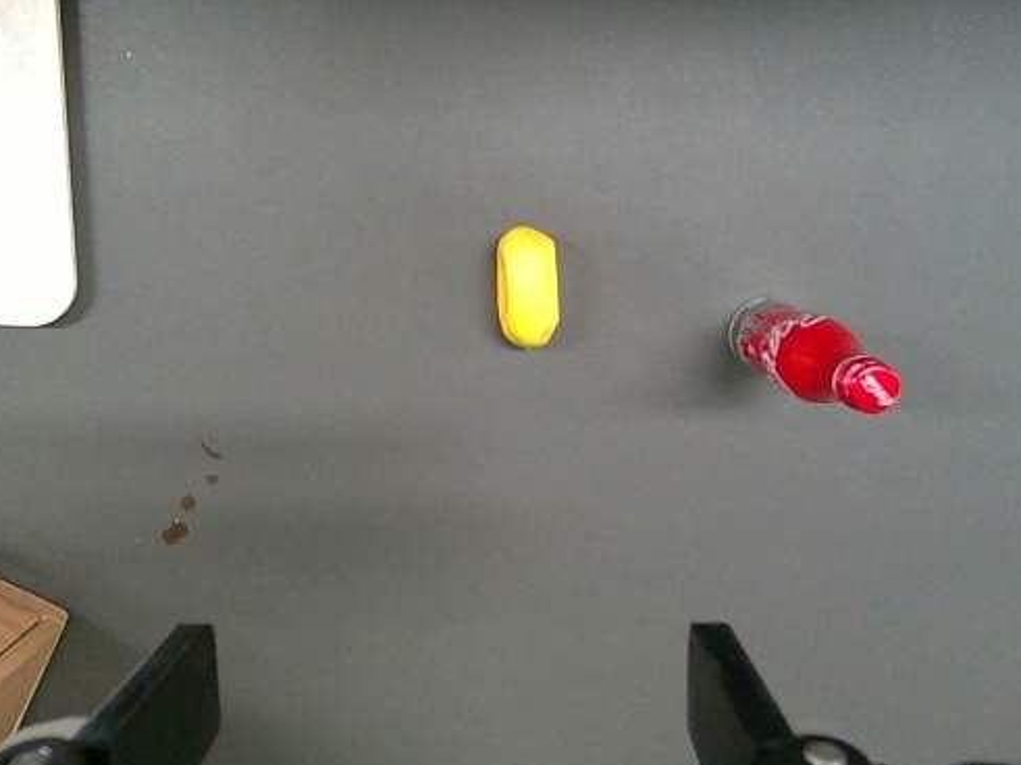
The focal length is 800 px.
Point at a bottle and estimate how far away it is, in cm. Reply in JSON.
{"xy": [809, 354], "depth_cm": 45.2}
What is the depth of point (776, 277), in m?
0.58
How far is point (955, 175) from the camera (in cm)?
56.4
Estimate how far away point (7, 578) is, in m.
0.62
